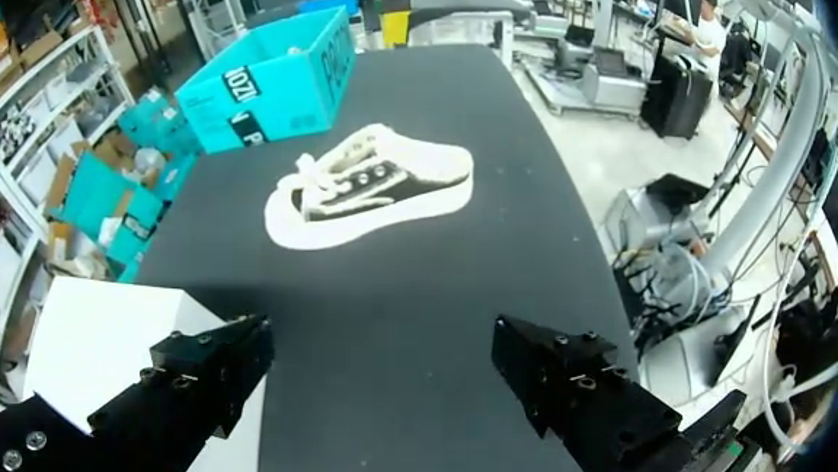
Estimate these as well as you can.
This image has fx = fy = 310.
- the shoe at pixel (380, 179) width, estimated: 0.114 m
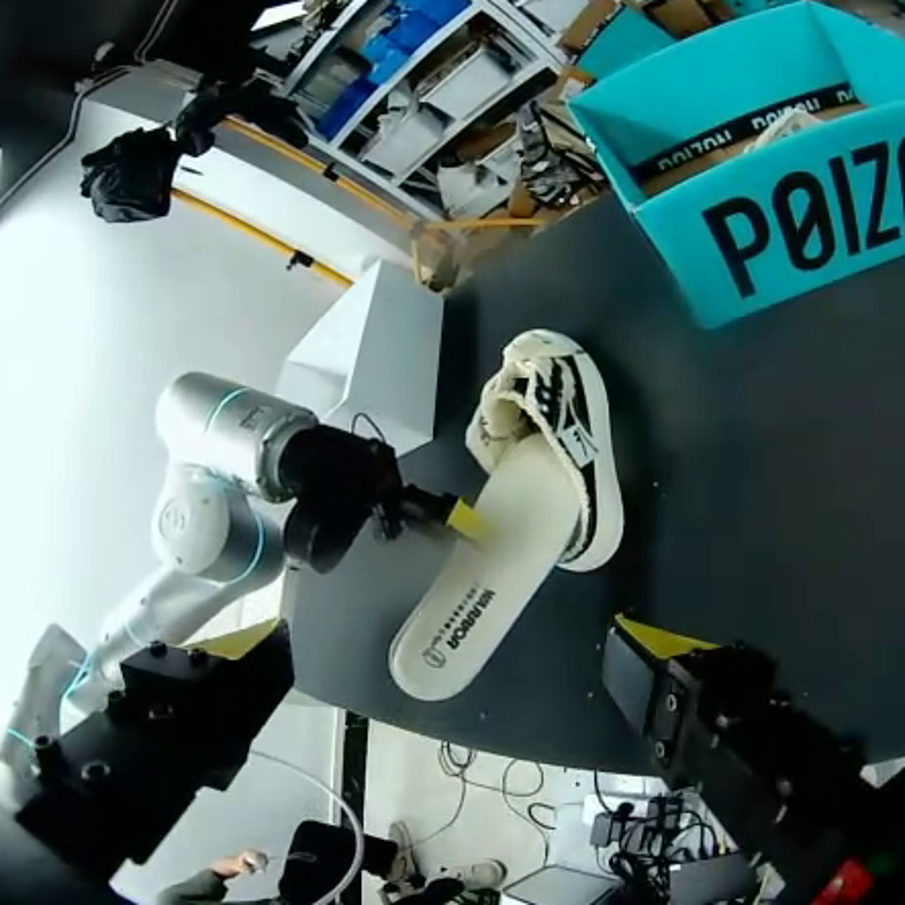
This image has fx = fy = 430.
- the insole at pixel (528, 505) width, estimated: 0.069 m
